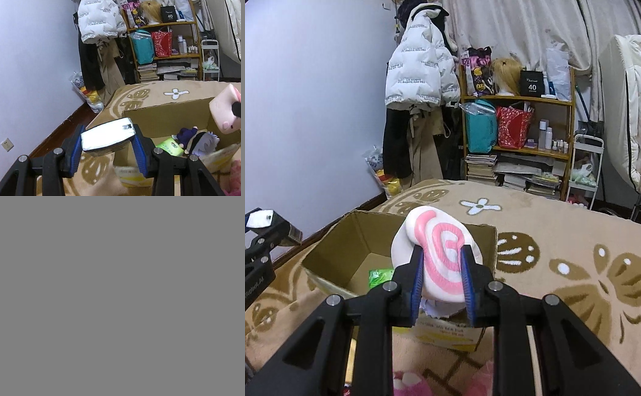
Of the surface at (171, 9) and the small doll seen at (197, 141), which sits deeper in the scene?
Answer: surface at (171, 9)
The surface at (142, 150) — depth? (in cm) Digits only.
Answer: 8.3
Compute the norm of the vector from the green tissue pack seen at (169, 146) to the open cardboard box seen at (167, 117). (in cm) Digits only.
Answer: 6.9
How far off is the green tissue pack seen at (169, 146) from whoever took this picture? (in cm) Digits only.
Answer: 25.2
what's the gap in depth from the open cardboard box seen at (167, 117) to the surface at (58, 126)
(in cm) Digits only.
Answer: 79.2
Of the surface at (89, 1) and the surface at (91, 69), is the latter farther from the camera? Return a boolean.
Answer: true
